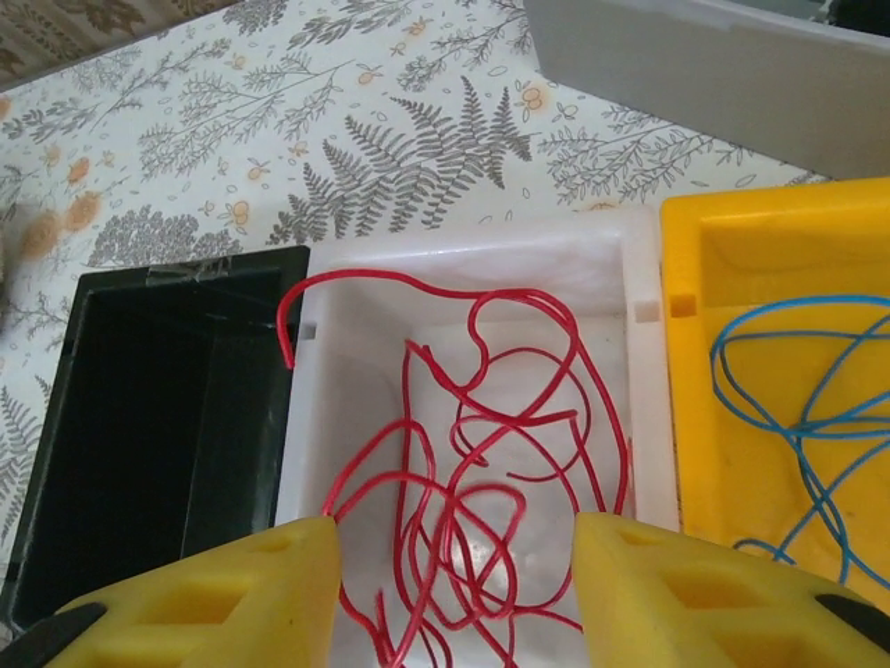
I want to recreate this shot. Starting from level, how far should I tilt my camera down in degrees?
approx. 65 deg
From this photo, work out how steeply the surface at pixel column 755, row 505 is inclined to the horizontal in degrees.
approx. 2 deg
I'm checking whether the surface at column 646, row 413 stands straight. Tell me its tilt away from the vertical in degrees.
approx. 83 deg
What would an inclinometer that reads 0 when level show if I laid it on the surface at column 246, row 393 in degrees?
approx. 2 deg
